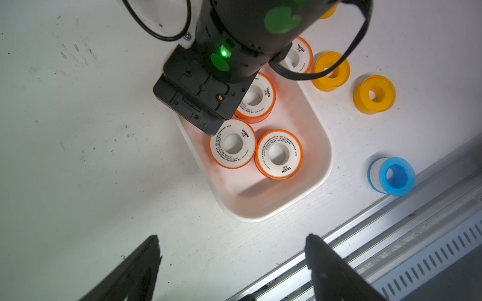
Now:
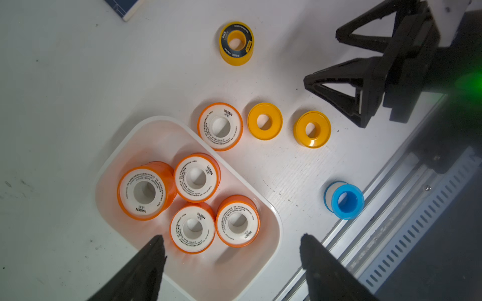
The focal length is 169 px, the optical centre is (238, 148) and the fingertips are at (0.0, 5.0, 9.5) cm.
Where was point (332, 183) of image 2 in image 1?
[380, 158]
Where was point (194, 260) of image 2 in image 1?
[223, 178]
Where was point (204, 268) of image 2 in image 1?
[228, 193]
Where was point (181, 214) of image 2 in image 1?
[227, 124]
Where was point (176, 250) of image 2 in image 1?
[209, 158]
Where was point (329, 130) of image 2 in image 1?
[393, 98]
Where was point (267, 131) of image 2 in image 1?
[331, 79]
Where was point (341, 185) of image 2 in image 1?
[392, 159]
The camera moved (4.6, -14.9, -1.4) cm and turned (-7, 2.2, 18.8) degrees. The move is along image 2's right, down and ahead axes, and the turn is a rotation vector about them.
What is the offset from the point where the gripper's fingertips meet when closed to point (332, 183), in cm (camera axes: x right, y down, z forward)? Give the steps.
Same point in image 1: (380, 158)
Lens distortion: small
Without the rotation = (380, 158) rotated by (7, -2.2, -18.8) degrees = (364, 93)
Shift in y = 93 − 183 = -90 px
Pixels from centre = 93 − 148 = -55 px
Depth = (focal length × move down − pixels from centre × move ahead) ÷ shift = (169 × (-14.9) − (-55) × (-1.4)) ÷ (-90) = (-2518.1 − 77) ÷ (-90) = -2595.1 ÷ (-90) = 28.8 cm
Right of the camera ≈ 15.9 cm
Down from the camera ≈ 5.7 cm
From the fingertips = (right, down, depth) − fingertips = (15.9, 5.7, 28.8) − (0.0, 5.0, 9.5) = (15.9, 0.7, 19.3) cm
Between the fingers? no
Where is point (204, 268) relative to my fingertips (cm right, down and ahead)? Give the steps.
Same point in image 1: (228, 193)
Lens distortion: small
Without the rotation = (228, 193) rotated by (7, -2.2, -18.8) degrees = (233, 174)
Shift in y = 174 − 268 = -94 px
Pixels from centre = 174 − 148 = 26 px
Depth = (focal length × move down − pixels from centre × move ahead) ÷ shift = (169 × (-14.9) − 26 × (-1.4)) ÷ (-94) = (-2518.1 − (-36.4)) ÷ (-94) = -2481.7 ÷ (-94) = 26.4 cm
Right of the camera ≈ -5.4 cm
Down from the camera ≈ 17.6 cm
From the fingertips = (right, down, depth) − fingertips = (-5.4, 17.6, 26.4) − (0.0, 5.0, 9.5) = (-5.4, 12.6, 16.9) cm
Between the fingers? no
